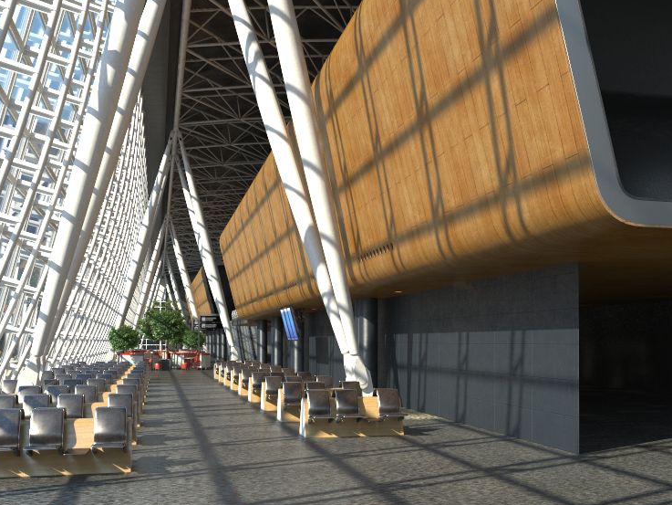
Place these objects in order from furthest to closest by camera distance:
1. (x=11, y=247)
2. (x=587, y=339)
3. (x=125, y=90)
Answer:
(x=587, y=339) → (x=125, y=90) → (x=11, y=247)

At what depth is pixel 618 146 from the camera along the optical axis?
59.1 feet

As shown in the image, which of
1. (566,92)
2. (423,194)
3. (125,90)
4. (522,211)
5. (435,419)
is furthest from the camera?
(125,90)

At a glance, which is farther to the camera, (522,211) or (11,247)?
(11,247)

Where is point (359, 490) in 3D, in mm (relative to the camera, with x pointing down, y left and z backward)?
(2825, -279, -9336)

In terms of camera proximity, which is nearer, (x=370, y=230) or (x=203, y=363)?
(x=370, y=230)

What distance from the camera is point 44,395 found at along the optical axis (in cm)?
1371

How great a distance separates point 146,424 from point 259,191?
46.4 ft

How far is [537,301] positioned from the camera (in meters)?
13.9

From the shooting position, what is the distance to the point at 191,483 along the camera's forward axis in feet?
32.5

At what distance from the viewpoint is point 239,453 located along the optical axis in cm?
1260

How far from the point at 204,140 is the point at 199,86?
1185cm

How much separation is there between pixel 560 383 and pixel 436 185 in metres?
3.82

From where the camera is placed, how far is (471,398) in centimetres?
1664

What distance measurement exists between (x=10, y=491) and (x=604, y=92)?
1252 centimetres

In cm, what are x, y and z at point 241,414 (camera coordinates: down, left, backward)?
(394, 232, -1947)

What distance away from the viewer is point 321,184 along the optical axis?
18.9 meters

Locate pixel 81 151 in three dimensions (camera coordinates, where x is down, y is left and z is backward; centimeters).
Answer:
(-214, 543, -1775)

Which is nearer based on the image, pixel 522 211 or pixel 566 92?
pixel 566 92

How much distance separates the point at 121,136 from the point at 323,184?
18.8ft

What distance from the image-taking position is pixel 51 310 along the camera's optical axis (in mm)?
18015

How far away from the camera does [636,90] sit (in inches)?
618

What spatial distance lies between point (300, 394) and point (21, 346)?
40.2 ft
